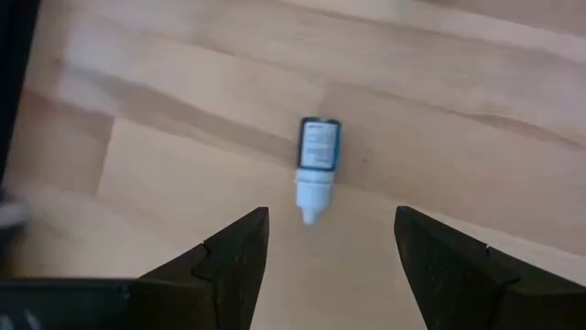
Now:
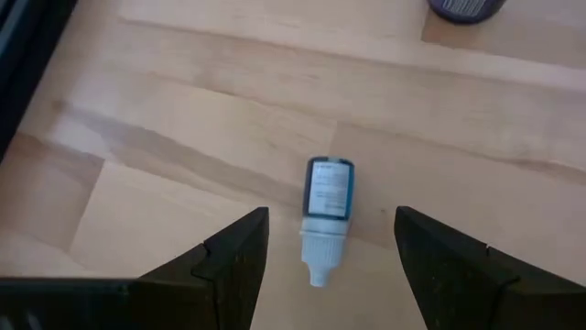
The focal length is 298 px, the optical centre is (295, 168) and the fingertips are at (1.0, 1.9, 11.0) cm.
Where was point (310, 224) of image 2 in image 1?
[302, 175]
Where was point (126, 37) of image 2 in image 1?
out of view
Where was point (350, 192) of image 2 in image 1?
[336, 148]
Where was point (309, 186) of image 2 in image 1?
[301, 143]
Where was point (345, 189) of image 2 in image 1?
[332, 145]
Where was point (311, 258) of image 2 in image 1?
[304, 202]
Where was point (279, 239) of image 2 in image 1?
[276, 186]
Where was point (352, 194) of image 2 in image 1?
[339, 149]
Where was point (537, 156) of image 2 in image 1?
[500, 113]
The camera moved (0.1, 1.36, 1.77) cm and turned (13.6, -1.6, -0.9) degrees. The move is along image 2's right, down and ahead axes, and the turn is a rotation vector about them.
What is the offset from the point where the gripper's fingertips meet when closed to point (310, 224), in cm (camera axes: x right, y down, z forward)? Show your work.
Same point in image 1: (302, 175)
Lens distortion: small
Without the rotation = (302, 175) rotated by (-13.6, 1.6, 0.9) degrees = (310, 248)
Disparity in y = 248 − 224 = 24 px
Pixels from centre = 248 − 168 = 80 px
Depth = (focal length × move down − pixels from centre × move ahead) ÷ disparity = (298 × 1.36 − 80 × 1.77) ÷ 24 = (405.28 − 141.6) ÷ 24 = 263.68 ÷ 24 = 11.0 cm
Right of the camera = (x − centre x) × depth ÷ focal length = (310 − 295) × 11.0 ÷ 298 = 0.6 cm
Down from the camera = (y − centre y) × depth ÷ focal length = (224 − 168) × 11.0 ÷ 298 = 2.1 cm
From the fingertips = (right, down, depth) − fingertips = (0.6, 2.1, 11.0) − (1.0, 1.9, 11.0) = (-0.4, 0.2, 0.0) cm
Between the fingers? yes
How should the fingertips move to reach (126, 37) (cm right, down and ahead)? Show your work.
Same point in image 1: out of view, so can't triangulate
Depth ≈ 15.6 cm
Right of the camera ≈ -9.0 cm
Down from the camera ≈ -6.9 cm
From the fingertips = (right, down, depth) − fingertips = (-9.0, -6.9, 15.6) − (1.0, 1.9, 11.0) = (-10.0, -8.8, 4.6) cm
Between the fingers? no
